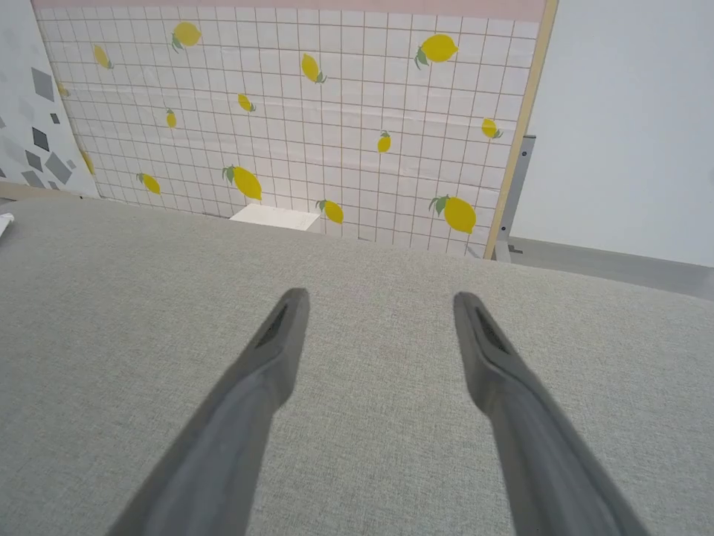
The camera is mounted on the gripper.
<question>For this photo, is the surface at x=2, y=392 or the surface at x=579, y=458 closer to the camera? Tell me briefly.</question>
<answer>The nearer one is the surface at x=579, y=458.</answer>
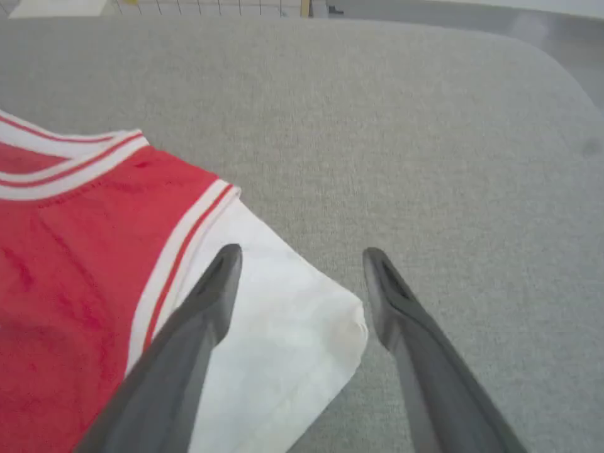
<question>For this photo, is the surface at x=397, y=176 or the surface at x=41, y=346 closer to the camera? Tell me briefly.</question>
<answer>The nearer one is the surface at x=41, y=346.</answer>
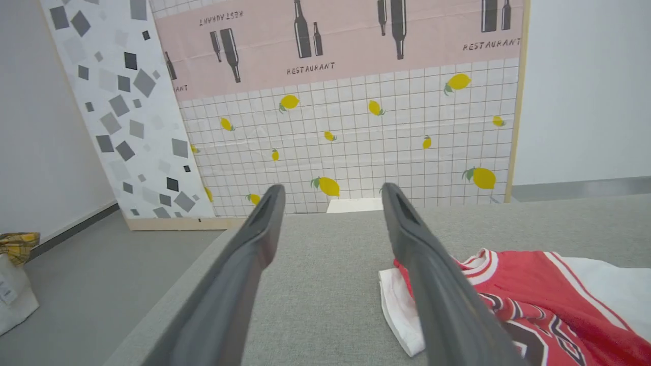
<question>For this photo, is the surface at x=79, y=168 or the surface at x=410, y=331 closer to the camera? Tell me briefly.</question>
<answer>The nearer one is the surface at x=410, y=331.</answer>
